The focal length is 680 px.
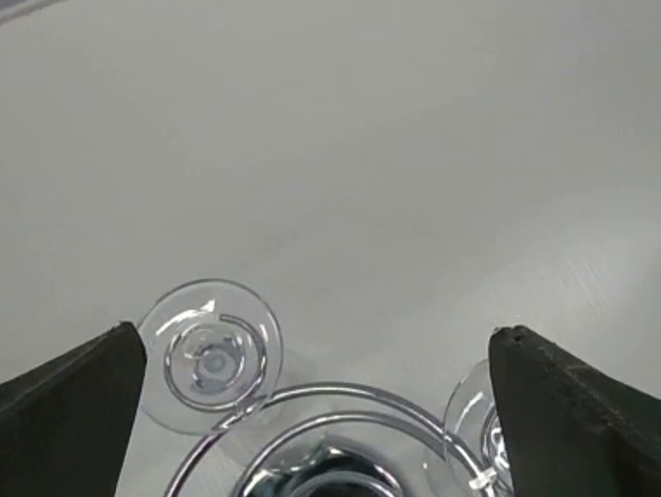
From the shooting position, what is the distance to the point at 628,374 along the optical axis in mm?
519

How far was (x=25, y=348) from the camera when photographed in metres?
0.544

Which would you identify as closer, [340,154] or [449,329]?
[449,329]

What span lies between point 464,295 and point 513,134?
0.503 feet

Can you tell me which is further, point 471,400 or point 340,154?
point 340,154

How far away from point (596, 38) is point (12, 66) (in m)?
0.543

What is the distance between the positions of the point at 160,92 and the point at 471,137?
28.3 centimetres

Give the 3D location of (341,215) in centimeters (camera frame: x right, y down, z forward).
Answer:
(1.0, -2.8, 57.2)

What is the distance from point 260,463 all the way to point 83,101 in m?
0.361

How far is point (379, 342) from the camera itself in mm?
535

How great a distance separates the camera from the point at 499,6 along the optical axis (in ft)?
2.084

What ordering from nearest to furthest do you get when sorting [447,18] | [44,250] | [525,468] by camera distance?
1. [525,468]
2. [44,250]
3. [447,18]

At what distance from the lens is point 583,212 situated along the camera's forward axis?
56.4 cm

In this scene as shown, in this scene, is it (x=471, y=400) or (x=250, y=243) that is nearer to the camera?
(x=471, y=400)

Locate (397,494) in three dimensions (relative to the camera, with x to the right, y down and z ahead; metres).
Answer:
(0.049, 0.181, 0.495)

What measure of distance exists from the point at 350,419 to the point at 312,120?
0.265m

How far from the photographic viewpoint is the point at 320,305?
54.7 cm

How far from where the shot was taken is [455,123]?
59.6cm

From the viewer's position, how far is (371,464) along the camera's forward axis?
0.503 meters

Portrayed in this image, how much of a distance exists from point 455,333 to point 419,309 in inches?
1.35

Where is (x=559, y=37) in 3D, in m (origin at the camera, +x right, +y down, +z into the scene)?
(0.211, -0.194, 0.621)

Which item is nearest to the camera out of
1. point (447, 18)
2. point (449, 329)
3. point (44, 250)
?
point (449, 329)

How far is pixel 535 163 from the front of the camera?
580 millimetres
